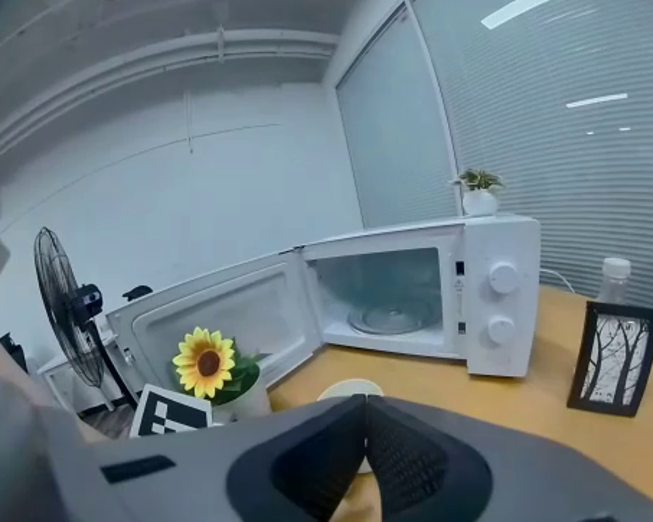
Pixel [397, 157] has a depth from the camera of 135.5 cm.
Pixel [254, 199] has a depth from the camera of 188.4 cm.
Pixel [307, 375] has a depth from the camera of 42.2 cm.
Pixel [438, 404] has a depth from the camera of 25.2 cm.
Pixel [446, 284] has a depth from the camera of 30.0 cm.
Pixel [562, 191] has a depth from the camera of 49.8 cm.
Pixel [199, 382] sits 24.9 cm from the camera.
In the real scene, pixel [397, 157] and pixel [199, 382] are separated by 153.1 cm, point to point.
